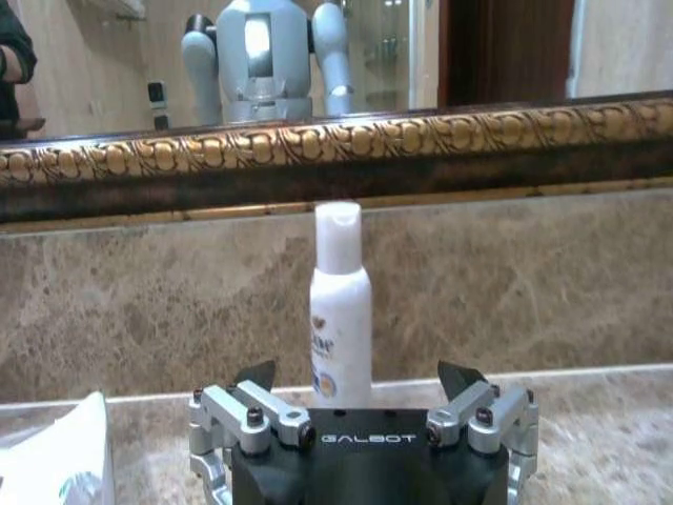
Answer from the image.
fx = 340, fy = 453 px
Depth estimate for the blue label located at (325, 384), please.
Approx. 0.207m
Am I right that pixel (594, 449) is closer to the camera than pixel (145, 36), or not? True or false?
True
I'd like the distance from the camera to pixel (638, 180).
Approx. 0.279m
